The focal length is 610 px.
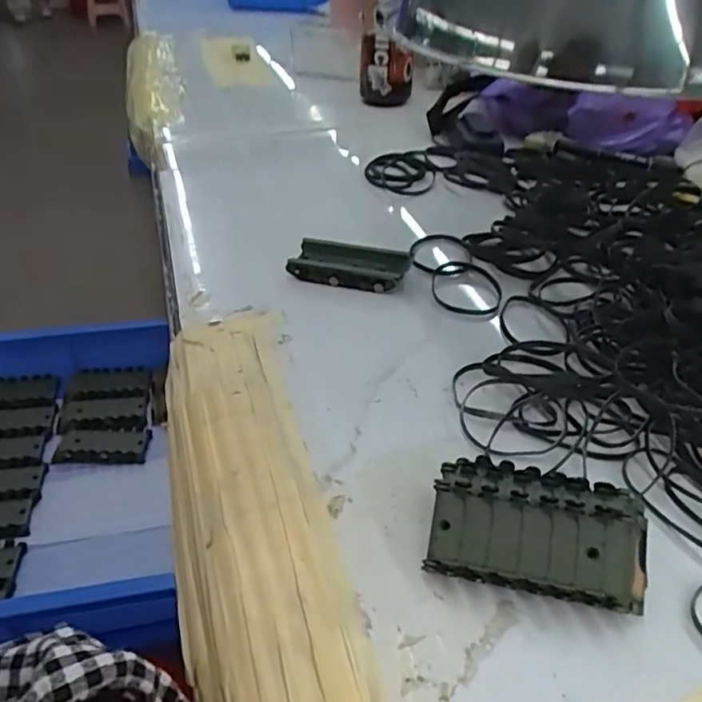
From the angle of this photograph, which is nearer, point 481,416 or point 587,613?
point 587,613

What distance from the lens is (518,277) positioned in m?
0.501

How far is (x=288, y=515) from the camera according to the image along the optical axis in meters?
0.306

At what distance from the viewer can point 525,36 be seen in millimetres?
349

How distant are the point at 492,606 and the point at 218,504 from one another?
14.3 cm

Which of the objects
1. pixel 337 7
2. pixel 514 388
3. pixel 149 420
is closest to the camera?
pixel 514 388

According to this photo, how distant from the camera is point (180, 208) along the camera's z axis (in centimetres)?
58.8

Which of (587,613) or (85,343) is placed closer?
(587,613)

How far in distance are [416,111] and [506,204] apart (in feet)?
1.114

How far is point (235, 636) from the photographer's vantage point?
0.862 feet

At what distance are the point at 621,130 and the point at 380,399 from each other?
49.0 centimetres

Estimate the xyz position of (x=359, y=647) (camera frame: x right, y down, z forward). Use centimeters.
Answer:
(0.4, 12.8, 26.3)

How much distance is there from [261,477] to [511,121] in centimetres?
68.5

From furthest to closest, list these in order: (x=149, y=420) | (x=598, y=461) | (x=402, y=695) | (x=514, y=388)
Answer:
(x=149, y=420), (x=514, y=388), (x=598, y=461), (x=402, y=695)

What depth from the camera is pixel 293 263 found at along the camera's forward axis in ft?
1.584

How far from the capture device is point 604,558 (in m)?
0.270

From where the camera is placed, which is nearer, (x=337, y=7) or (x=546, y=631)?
(x=546, y=631)

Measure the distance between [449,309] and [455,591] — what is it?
235 mm

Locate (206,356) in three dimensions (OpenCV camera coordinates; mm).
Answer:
(-99, 4, 417)

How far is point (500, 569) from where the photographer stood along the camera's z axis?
0.907ft

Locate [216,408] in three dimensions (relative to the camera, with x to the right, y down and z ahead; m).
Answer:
(-0.081, 0.034, 0.366)

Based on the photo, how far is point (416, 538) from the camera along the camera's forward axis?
0.304 meters

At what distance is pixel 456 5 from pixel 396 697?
359mm
